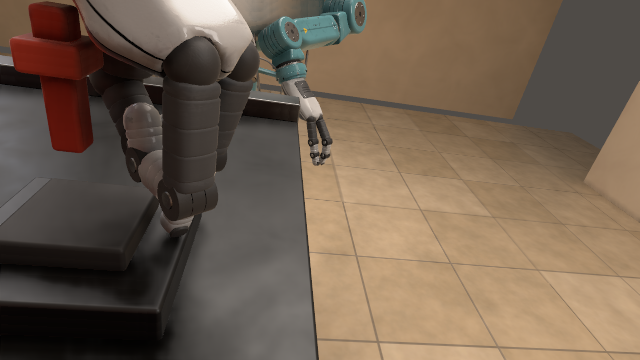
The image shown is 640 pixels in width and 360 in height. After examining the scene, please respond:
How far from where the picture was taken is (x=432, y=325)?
142.3 centimetres

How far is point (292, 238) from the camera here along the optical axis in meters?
0.231

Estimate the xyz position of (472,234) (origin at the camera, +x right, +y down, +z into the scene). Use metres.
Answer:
(0.803, 0.287, 2.029)

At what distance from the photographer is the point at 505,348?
4.542 ft

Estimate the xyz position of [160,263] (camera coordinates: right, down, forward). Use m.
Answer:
(-0.070, 0.037, 0.170)

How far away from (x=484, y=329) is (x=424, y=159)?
1567 millimetres

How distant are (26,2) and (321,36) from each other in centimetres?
383.1

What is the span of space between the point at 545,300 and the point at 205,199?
1.891m

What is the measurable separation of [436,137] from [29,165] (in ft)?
10.876

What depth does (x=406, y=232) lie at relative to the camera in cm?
194.0

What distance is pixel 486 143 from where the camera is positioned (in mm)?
3408

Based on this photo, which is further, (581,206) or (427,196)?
(581,206)

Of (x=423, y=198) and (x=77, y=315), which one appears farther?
(x=423, y=198)

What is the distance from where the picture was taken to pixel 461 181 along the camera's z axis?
2.601 m

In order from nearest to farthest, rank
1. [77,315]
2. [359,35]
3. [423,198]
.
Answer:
[77,315], [423,198], [359,35]

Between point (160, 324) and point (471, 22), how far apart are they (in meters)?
4.252

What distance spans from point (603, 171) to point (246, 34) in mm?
3386

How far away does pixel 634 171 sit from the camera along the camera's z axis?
2567 millimetres

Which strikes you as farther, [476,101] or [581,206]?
[476,101]

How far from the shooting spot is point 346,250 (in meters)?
1.730

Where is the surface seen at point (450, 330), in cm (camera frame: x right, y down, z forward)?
(48.0, 55.3, 141.6)

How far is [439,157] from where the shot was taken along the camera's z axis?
115.02 inches

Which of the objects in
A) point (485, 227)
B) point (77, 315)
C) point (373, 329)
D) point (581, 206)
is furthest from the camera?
point (581, 206)
